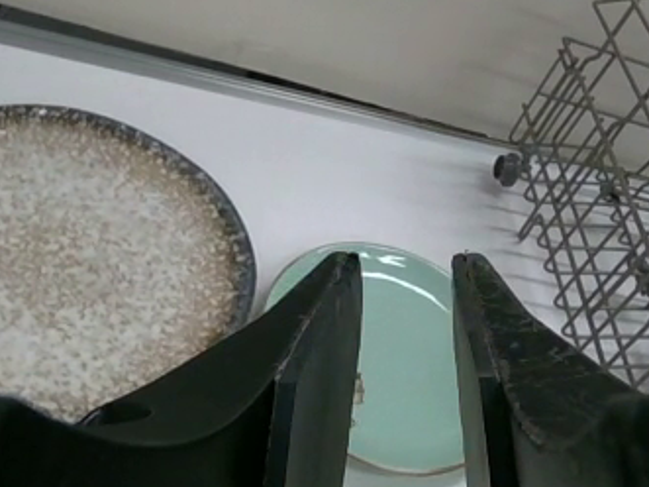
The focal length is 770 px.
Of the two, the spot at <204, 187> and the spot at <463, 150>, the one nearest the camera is the spot at <204, 187>.
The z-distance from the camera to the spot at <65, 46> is 704 millimeters.
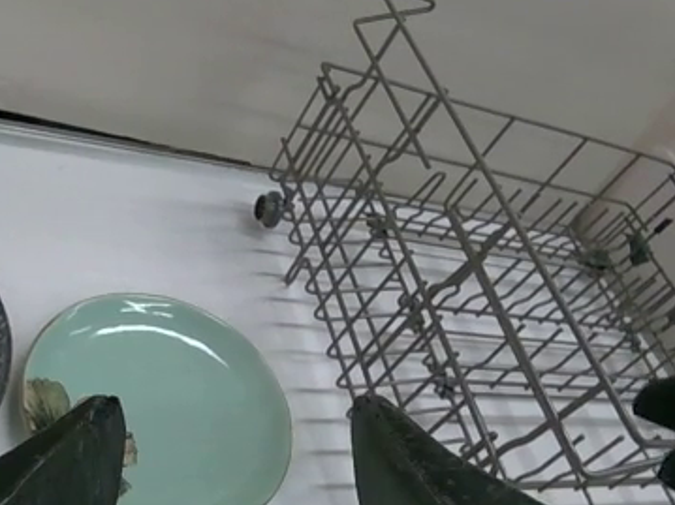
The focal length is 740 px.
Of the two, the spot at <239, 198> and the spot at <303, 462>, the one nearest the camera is the spot at <303, 462>.
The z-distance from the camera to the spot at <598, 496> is 684 millimeters.
